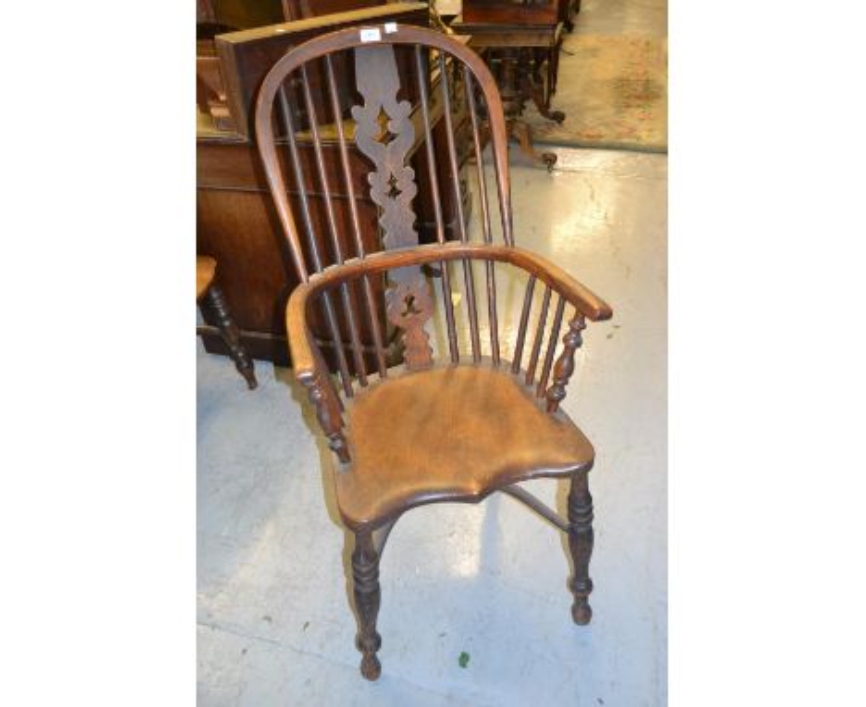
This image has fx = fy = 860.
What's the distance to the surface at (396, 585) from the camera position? As far as I can tell, the surface at (396, 585) is 1.94 meters from the camera.
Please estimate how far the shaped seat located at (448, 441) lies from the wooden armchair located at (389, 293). distance from the shaped seat located at (448, 441) to the wooden armchair located at (389, 293) is roughly 0.36 meters
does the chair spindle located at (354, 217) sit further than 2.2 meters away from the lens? Nope.
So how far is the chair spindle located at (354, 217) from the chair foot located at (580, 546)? Measured point to point, the chair spindle located at (354, 217) and the chair foot located at (580, 546) are 0.79 meters apart.
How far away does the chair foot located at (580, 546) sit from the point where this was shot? In this image, the depth of the chair foot located at (580, 546) is roughly 1.72 meters.
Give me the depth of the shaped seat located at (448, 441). Along the camera's viewing axis, the shaped seat located at (448, 441) is 1.62 meters out.
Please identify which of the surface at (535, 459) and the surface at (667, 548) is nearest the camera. Of the surface at (535, 459) and the surface at (667, 548), nearest the camera position is the surface at (535, 459).
